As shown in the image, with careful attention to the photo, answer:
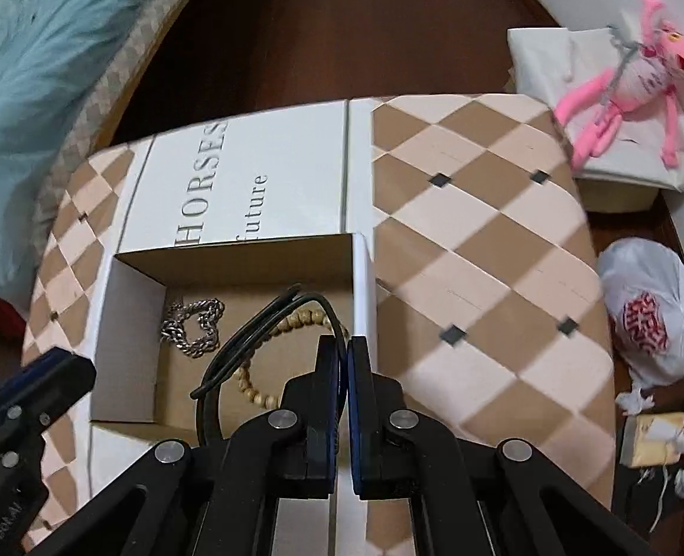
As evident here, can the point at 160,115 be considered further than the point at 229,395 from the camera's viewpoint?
Yes

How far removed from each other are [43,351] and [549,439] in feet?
1.520

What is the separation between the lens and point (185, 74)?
110.2cm

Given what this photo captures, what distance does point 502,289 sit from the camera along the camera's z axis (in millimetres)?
231

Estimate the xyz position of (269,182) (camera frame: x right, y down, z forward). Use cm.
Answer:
(-6.1, -8.0, 29.7)

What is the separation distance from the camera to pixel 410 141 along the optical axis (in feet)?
0.934

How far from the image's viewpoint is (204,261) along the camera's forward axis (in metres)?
0.226

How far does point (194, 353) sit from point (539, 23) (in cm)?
137.5

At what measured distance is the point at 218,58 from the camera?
1098 mm

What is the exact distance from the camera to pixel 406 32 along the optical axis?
972 mm

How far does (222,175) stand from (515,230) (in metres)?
0.252

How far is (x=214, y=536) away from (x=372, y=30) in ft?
4.229

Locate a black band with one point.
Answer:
(250, 337)

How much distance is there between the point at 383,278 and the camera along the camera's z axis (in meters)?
0.250

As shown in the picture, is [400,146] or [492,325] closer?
[492,325]

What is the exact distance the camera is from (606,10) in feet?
1.716

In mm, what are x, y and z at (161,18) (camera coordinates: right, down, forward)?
(-408, -572, 587)

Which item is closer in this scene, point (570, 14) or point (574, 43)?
point (574, 43)
